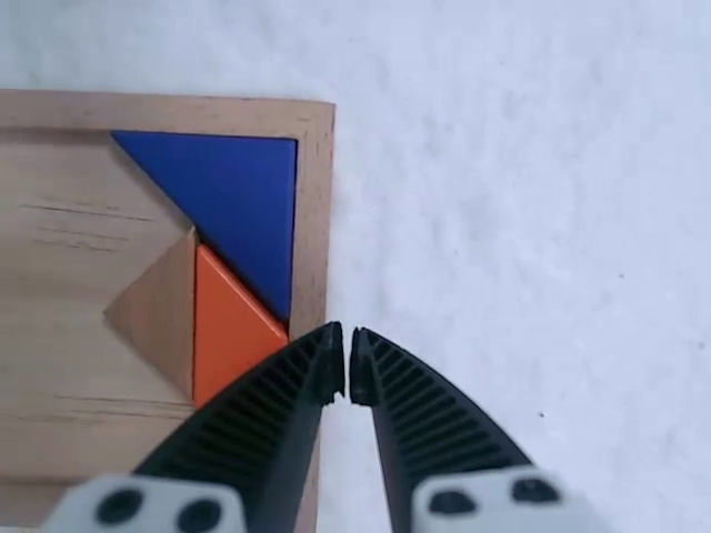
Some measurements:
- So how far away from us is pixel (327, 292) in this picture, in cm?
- Close to 14.6 centimetres.
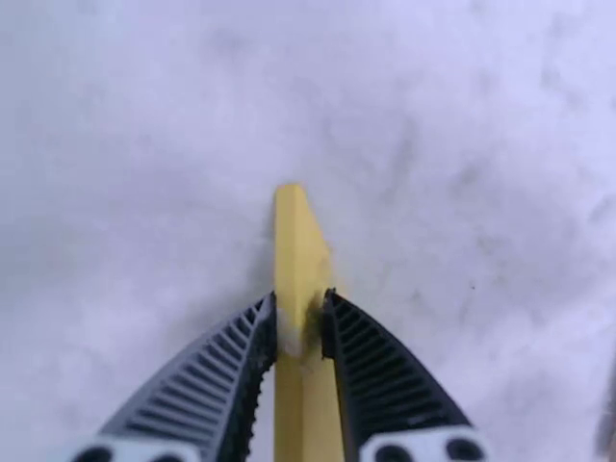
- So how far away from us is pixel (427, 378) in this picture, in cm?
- Close to 9.3 centimetres.
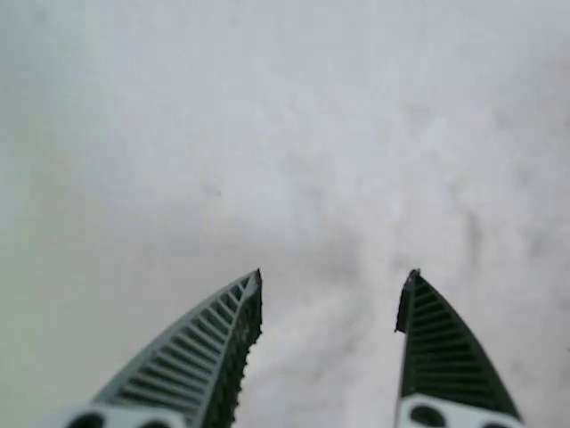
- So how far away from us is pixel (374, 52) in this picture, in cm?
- Close to 13.4 centimetres.
